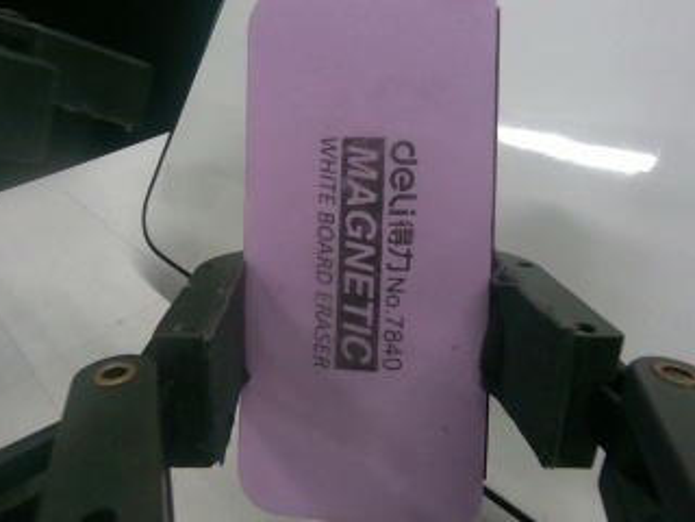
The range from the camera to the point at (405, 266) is 3.4 inches.
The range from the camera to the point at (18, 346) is 10.0 inches.
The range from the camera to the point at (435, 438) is 3.6 inches.
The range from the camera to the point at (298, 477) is 3.6 inches.
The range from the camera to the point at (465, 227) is 3.4 inches.
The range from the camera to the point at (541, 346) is 2.9 inches.
